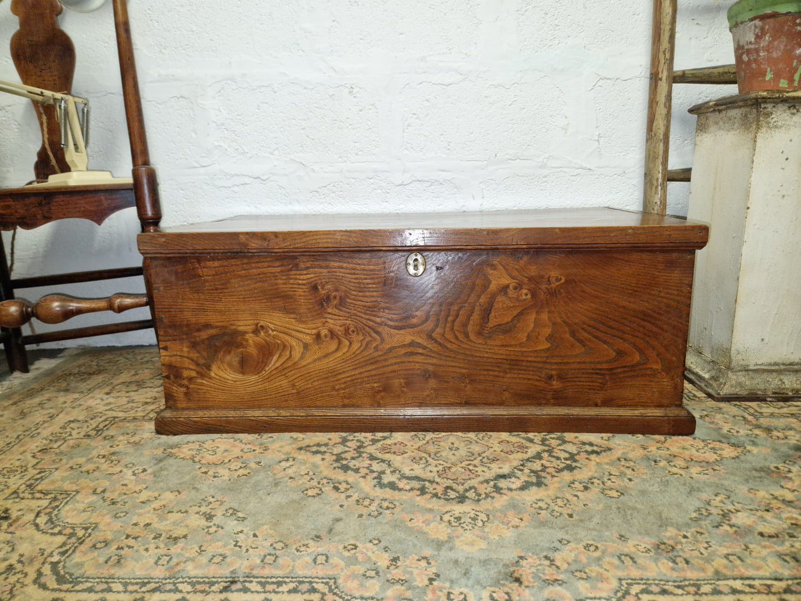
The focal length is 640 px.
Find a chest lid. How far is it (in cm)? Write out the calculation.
Location: (431, 232)
Edge pixels: (138, 235), (707, 232)
Span in pixels = sqrt((707 - 138)^2 + (235 - 232)^2) = 569 px
True span ≈ 94.3 cm
Depth = focal length * true span / span in pixels = 640 * 94.3 / 569 = 106.1 cm
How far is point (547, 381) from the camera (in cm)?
110.6
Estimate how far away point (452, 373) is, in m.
1.112
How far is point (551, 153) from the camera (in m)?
1.512
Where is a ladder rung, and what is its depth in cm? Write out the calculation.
Location: (707, 75)
Edge pixels: (673, 77), (736, 74)
Span in pixels = sqrt((736 - 673)^2 + (77 - 74)^2) = 63 px
True span ≈ 13.4 cm
Depth = focal length * true span / span in pixels = 640 * 13.4 / 63 = 136.1 cm
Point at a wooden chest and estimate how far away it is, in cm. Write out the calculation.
Location: (423, 320)
Edge pixels: (158, 325), (687, 320)
Span in pixels = sqrt((687 - 158)^2 + (325 - 320)^2) = 529 px
True span ≈ 90.3 cm
Depth = focal length * true span / span in pixels = 640 * 90.3 / 529 = 109.2 cm
